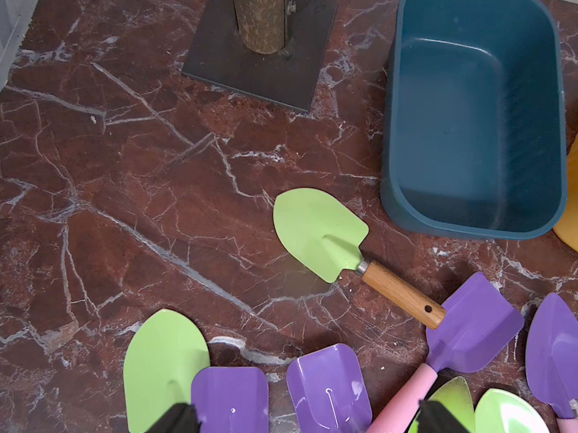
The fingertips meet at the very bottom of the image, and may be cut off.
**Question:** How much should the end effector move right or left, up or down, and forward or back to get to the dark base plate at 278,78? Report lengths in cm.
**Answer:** left: 2.9 cm / up: 9.3 cm / forward: 31.9 cm

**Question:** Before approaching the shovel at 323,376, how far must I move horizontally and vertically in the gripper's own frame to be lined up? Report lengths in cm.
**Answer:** right: 1.7 cm / down: 13.2 cm

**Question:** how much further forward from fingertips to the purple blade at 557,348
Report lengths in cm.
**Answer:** 16.9 cm

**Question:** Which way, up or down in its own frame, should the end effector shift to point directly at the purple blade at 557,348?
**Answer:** down

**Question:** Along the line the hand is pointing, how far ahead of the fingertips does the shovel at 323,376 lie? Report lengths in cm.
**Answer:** 13.1 cm

